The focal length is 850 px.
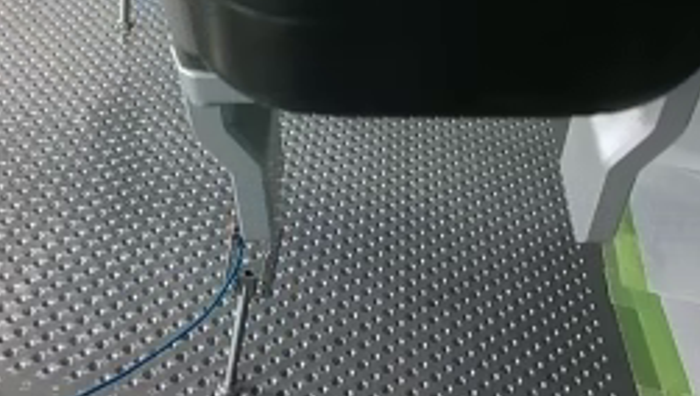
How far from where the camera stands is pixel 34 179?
766 mm

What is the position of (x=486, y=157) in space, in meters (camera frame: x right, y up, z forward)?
(0.150, 0.044, 0.926)

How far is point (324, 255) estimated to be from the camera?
2.500ft

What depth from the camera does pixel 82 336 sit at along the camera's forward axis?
648 mm

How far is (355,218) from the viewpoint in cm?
80.7

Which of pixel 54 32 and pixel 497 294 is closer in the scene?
pixel 497 294

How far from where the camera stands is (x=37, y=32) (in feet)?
3.092

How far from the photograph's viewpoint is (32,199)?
0.747m

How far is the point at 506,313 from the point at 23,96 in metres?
0.517

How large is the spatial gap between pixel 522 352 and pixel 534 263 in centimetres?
11.7

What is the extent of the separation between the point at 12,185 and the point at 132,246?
12.7 centimetres

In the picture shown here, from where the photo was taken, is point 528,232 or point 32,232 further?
point 528,232

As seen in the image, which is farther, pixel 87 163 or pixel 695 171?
pixel 695 171

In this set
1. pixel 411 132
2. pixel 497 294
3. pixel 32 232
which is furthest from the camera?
pixel 411 132

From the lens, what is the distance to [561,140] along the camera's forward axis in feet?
3.207

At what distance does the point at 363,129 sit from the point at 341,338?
0.977ft

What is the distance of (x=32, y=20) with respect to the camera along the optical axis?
3.139ft

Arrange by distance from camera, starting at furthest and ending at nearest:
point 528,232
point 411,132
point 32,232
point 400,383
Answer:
1. point 411,132
2. point 528,232
3. point 32,232
4. point 400,383

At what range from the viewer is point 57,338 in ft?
2.108

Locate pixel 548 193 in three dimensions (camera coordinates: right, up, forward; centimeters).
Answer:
(21.1, 0.4, 89.8)

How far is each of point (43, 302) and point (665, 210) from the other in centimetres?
63.6

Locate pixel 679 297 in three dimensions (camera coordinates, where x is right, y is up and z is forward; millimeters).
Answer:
(316, -95, 813)

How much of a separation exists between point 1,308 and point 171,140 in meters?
0.253
